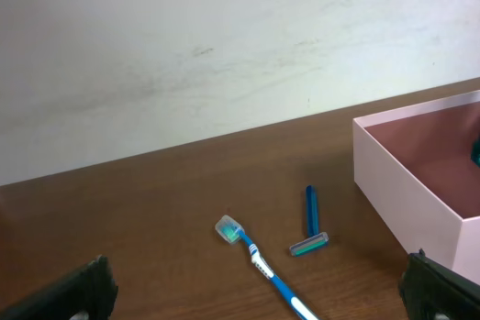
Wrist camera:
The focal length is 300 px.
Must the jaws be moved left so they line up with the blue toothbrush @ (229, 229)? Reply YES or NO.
YES.
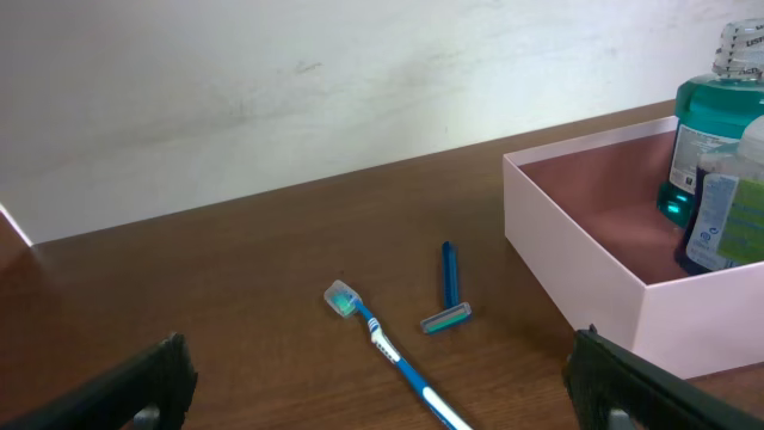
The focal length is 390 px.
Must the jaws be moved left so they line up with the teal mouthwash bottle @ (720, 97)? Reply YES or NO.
NO.
